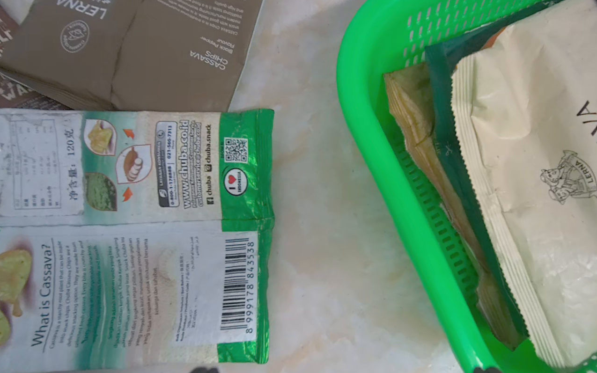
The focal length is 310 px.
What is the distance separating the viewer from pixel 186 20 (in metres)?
0.272

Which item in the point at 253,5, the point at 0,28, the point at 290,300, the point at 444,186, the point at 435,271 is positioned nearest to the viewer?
the point at 435,271

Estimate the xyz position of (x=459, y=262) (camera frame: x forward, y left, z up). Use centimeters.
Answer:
(23.6, -12.9, -5.7)

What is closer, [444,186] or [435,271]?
[435,271]

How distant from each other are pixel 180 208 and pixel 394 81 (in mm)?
184

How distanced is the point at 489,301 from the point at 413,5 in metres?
0.195

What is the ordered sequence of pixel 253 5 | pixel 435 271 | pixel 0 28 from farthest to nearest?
pixel 0 28, pixel 253 5, pixel 435 271

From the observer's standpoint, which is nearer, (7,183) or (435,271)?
(435,271)

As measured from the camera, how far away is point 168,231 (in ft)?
0.840

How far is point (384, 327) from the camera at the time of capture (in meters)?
0.234

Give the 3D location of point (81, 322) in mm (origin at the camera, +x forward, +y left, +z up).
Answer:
(251, 158, -95)

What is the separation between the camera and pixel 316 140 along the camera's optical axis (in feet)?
0.884

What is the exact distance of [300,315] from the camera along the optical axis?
9.55 inches

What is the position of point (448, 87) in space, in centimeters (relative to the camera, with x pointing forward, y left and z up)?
(18.7, -9.5, 5.8)

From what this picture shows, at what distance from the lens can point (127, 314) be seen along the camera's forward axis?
0.823 ft

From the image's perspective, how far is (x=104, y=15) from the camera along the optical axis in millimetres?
272

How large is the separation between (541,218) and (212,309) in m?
0.231

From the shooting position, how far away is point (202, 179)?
0.249 meters

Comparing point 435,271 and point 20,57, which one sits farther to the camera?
point 20,57

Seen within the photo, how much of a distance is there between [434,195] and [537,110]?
87 mm

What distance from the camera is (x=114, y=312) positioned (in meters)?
0.251

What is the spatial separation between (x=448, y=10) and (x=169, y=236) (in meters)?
0.253

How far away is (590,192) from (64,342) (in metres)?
0.363
